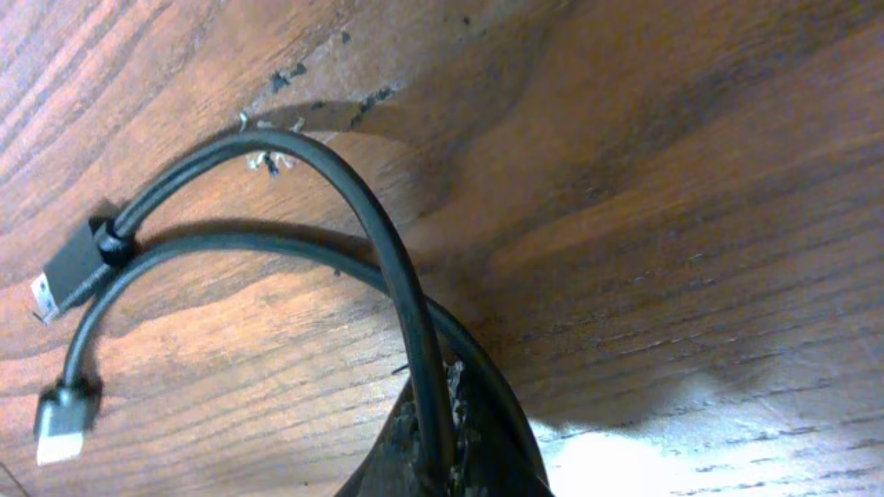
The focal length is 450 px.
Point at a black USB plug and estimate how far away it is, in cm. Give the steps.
Position in the image: (90, 260)
Edges: (58, 252), (97, 290)
Size in the image = sqrt((97 - 58)**2 + (290 - 252)**2) = 54 px
Physical size ~ 1.6 cm
Depth = focal length * physical size / size in the image = 450 * 1.6 / 54 = 13.3 cm
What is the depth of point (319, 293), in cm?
9.8
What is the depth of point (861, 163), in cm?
5.8
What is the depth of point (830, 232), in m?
0.062
